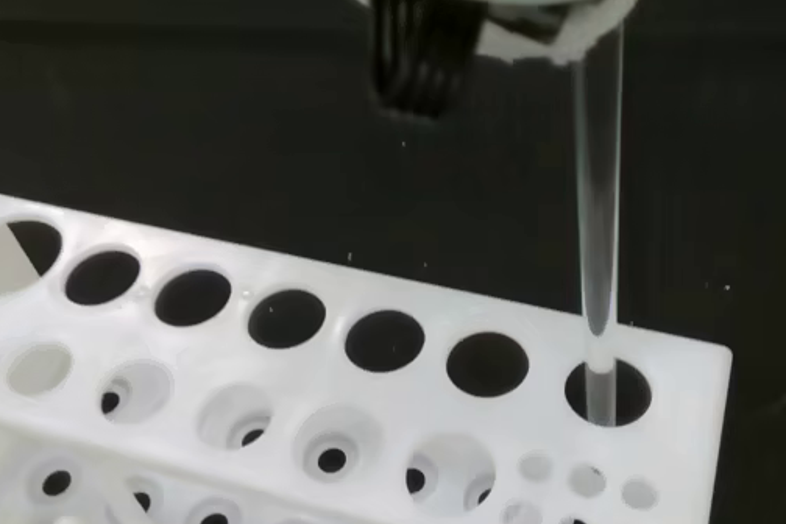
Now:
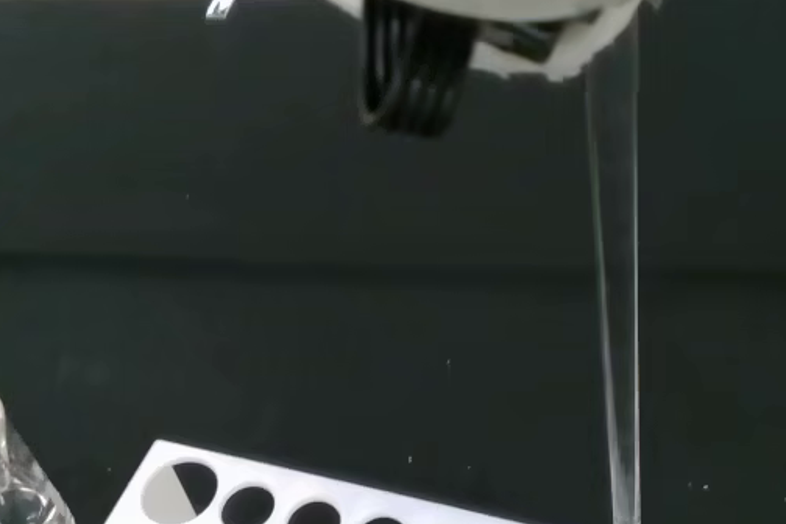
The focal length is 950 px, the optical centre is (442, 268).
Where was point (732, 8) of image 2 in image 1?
out of view
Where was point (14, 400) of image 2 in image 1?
out of view
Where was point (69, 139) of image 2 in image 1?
out of view
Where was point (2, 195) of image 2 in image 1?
out of view
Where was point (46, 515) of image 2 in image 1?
out of view
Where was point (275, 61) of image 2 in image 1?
out of view
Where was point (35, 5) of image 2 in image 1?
out of view
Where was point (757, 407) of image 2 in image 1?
out of view
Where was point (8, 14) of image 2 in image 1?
out of view
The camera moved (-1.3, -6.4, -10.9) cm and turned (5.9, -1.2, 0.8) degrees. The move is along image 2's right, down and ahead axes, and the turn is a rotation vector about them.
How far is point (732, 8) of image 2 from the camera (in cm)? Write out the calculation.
Match in image 1: out of view, so can't triangulate
Estimated depth: about 76.8 cm
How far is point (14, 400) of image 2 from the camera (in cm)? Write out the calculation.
Match in image 1: out of view, so can't triangulate
Estimated depth: about 54.2 cm
